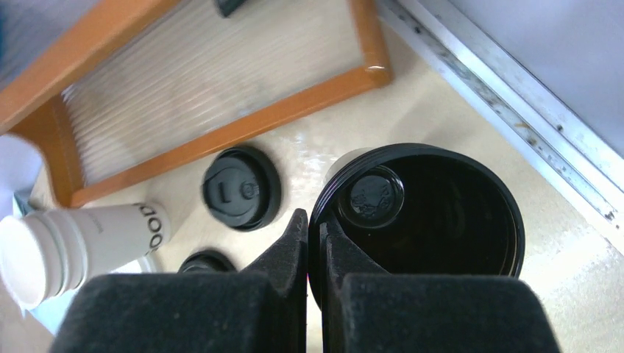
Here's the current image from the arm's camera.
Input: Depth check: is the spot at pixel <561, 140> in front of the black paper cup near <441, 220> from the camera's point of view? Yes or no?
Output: no
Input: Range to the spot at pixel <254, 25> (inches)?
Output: 12.4 inches
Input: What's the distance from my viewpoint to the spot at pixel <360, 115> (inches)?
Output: 11.1 inches
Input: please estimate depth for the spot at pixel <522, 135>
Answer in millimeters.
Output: 238 millimeters
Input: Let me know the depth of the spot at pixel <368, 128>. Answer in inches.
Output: 11.0 inches
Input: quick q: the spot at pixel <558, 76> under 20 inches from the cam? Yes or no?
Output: yes
